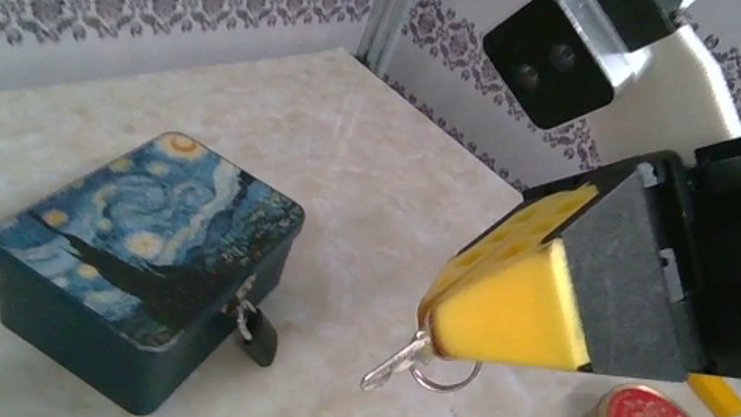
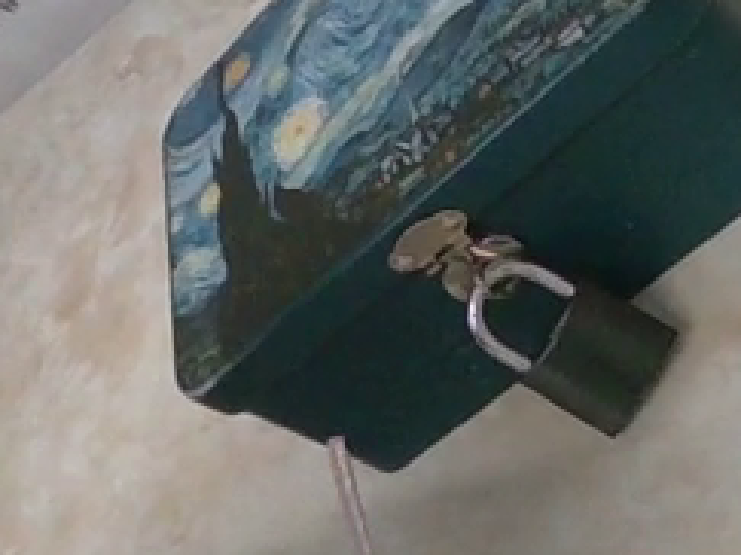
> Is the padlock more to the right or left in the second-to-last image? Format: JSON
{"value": "left"}
